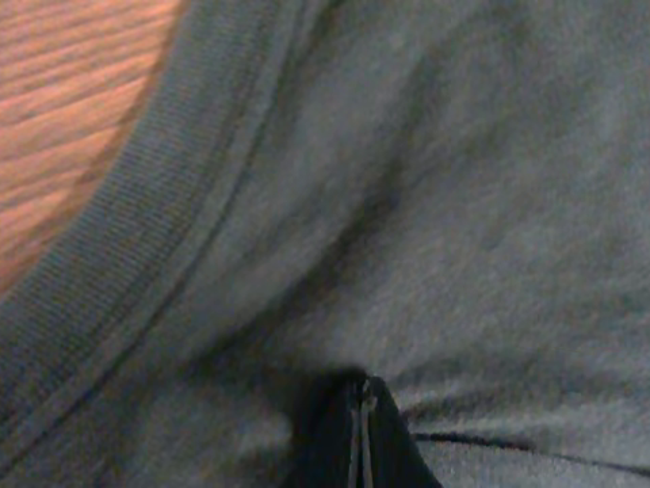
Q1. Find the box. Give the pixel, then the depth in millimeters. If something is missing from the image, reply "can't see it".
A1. can't see it

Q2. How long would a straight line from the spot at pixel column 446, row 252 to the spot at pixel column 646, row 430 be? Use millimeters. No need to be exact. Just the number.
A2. 70

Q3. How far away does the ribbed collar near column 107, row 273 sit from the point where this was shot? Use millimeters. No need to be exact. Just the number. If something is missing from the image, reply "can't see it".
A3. 98

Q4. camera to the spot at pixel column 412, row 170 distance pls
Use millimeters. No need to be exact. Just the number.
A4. 108

